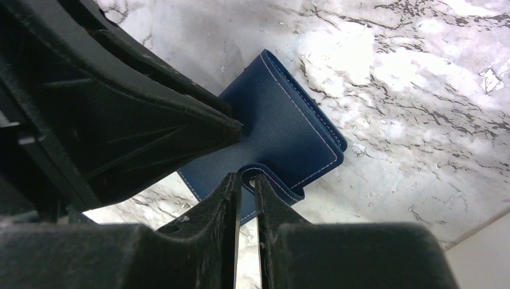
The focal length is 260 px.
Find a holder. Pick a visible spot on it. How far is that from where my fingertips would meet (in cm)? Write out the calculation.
Where the fingertips would meet: at (247, 179), depth ≈ 14.9 cm
Holder: at (288, 126), depth ≈ 14.7 cm
Forward = object depth - fingertip depth = 14.7 - 14.9 = -0.2 cm
Right of the fingertips ≈ 2.3 cm
Down from the fingertips ≈ -3.0 cm
Total distance = sqrt(forward^2 + right^2 + down^2) = sqrt((-0.2)^2 + 2.3^2 + (-3.0)^2) = 3.8 cm
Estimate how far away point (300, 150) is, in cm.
14.8
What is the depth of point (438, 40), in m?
0.125
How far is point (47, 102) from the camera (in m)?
0.081
